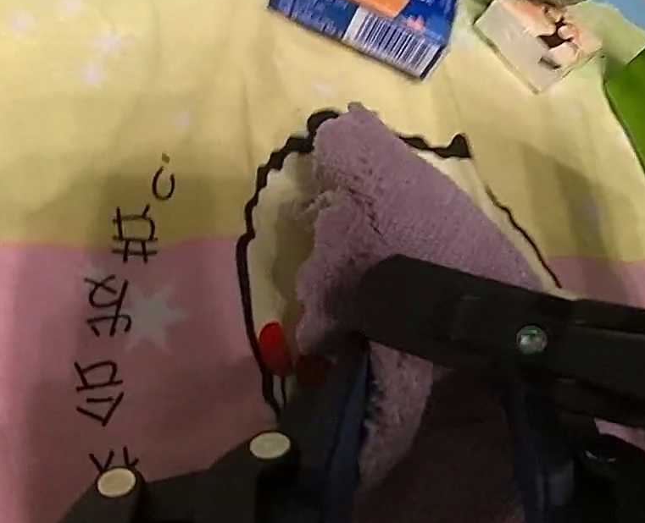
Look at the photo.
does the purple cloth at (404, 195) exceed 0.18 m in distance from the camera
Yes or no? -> No.
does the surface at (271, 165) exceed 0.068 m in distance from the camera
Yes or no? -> Yes.
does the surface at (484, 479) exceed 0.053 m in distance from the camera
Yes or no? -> Yes.
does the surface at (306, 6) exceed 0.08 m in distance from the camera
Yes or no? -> Yes.
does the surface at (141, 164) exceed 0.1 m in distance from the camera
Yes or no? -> Yes.
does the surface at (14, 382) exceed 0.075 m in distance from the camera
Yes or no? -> Yes.
